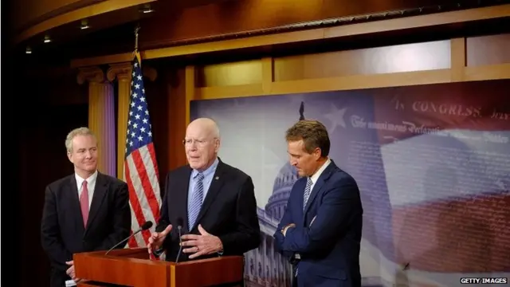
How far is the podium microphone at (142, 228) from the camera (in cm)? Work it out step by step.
Opposite edges: (106, 254), (152, 221)
Physical span parallel to the image plane: about 24.5 cm
Span in the image = sqrt((152 - 106)^2 + (254 - 221)^2) = 57 px
Focal length: about 680 px
Depth = focal length * physical span / span in the image = 680 * 24.5 / 57 = 292.3 cm
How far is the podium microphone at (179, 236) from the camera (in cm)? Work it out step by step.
Opposite edges: (180, 218), (178, 262)
Physical span parallel to the image plane: about 19.5 cm
Span in the image = sqrt((180 - 178)^2 + (262 - 218)^2) = 44 px
Depth = focal length * physical span / span in the image = 680 * 19.5 / 44 = 301.4 cm
